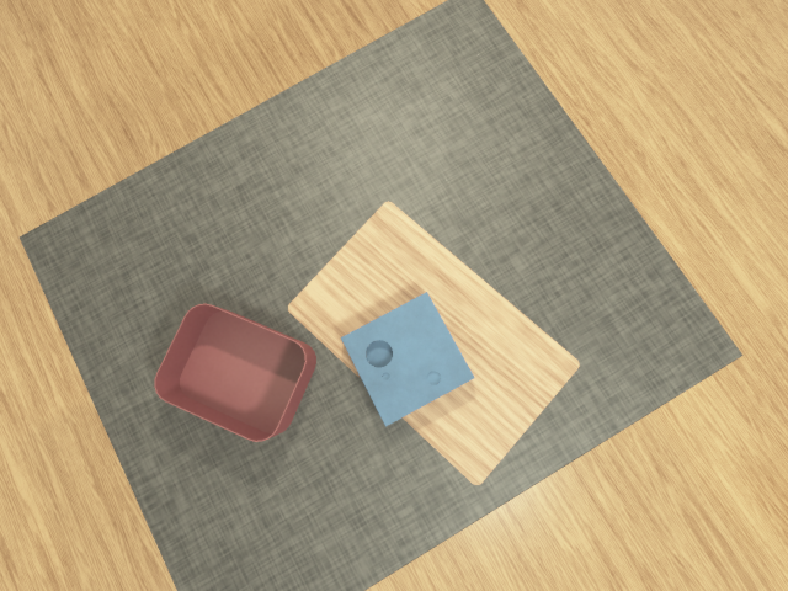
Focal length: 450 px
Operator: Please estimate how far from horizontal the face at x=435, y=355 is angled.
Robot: around 0°
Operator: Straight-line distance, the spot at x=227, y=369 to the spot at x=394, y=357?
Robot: around 10.4 inches
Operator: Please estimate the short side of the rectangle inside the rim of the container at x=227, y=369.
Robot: around 5.7 inches
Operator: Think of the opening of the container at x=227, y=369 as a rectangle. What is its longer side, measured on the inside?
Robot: around 7.4 inches
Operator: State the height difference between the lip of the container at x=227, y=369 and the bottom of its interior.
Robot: around 2.6 inches
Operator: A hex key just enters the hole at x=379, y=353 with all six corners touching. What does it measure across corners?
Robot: around 1.6 inches
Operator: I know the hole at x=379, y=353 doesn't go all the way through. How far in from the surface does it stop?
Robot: around 0.5 inches
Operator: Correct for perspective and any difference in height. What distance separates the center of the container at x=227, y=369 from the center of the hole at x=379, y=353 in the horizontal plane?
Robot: around 8.2 inches
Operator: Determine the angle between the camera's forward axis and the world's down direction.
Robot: around 10°
